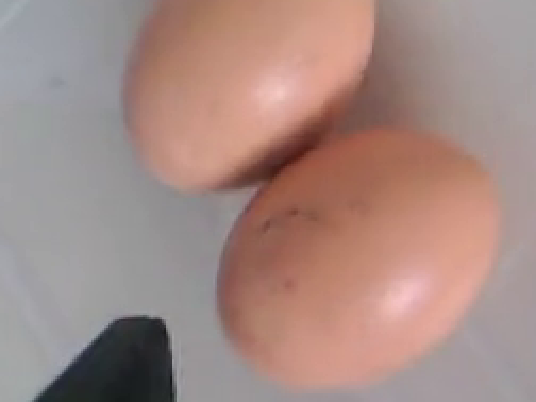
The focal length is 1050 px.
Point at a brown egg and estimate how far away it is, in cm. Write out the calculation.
Pixel: (360, 256)
Opposite edges: (254, 363), (464, 153)
Size in pixels = √((464 - 254)² + (363 - 153)²) = 297 px
True size ≈ 5.2 cm
Depth = focal length × true size / size in pixels = 1050 × 5.2 / 297 = 18.4 cm
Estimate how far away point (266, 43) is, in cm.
18.0
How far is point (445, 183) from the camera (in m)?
0.178
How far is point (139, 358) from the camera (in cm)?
10.3
